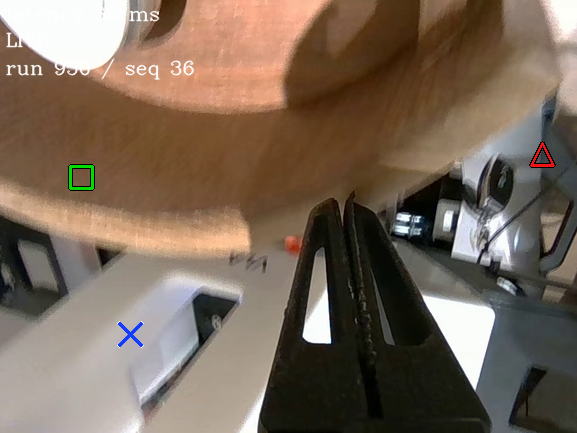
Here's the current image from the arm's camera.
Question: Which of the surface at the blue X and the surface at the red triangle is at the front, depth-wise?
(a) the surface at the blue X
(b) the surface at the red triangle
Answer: a

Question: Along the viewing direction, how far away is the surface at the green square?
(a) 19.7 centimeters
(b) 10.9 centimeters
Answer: a

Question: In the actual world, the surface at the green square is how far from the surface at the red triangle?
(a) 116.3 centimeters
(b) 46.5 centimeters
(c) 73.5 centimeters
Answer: b

